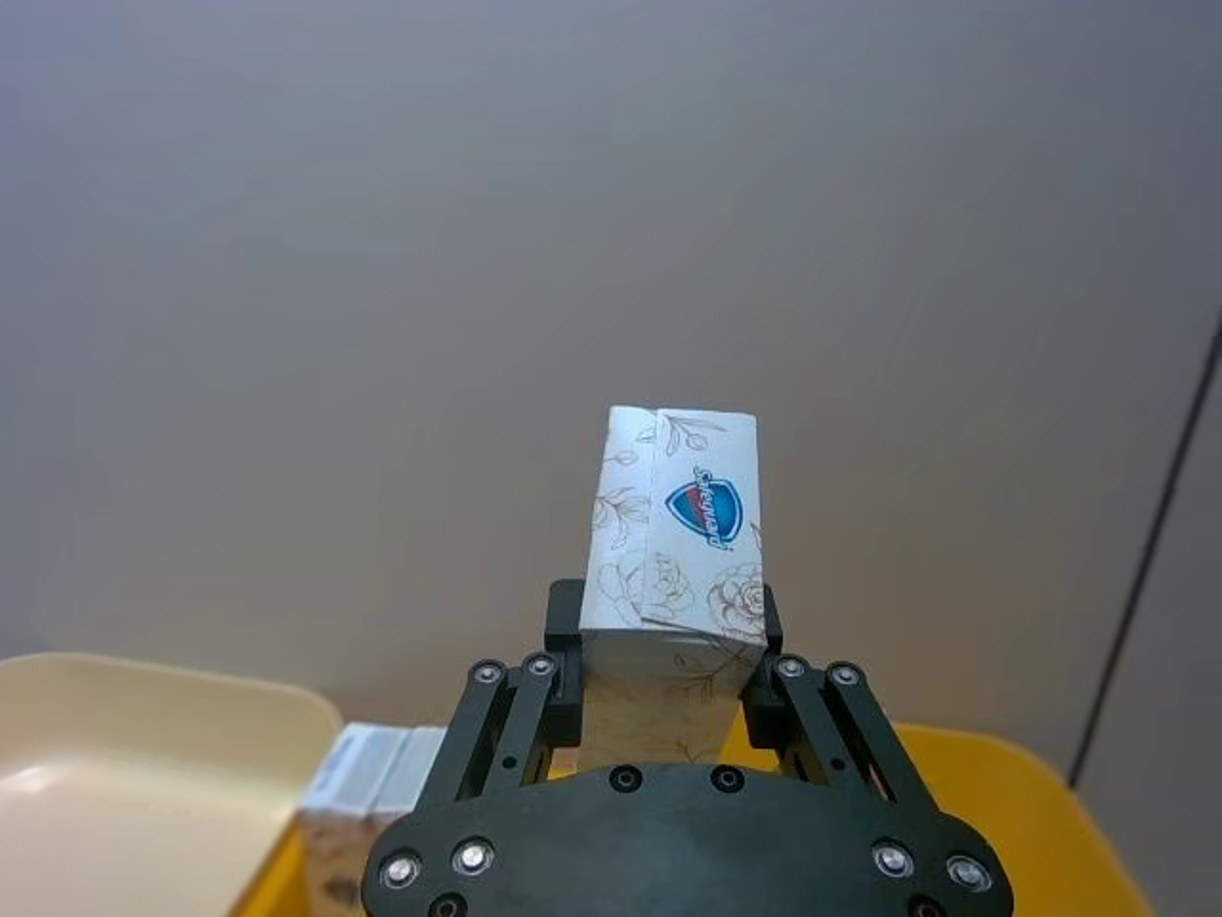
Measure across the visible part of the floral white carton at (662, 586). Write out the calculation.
Actual span ~ 3.6 cm
Edge pixels: (587, 586), (762, 586)
Span in the image = 762 - 587 = 175 px
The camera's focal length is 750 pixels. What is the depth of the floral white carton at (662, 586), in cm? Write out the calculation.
Distance = focal length * actual span / span in the image = 750 * 3.6 / 175 = 15.4 cm
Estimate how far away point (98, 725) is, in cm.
47.1
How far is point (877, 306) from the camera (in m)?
0.34
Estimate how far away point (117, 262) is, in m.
0.38
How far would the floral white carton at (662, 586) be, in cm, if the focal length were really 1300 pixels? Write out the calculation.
Distance = focal length * actual span / span in the image = 1300 * 3.6 / 175 = 26.7 cm
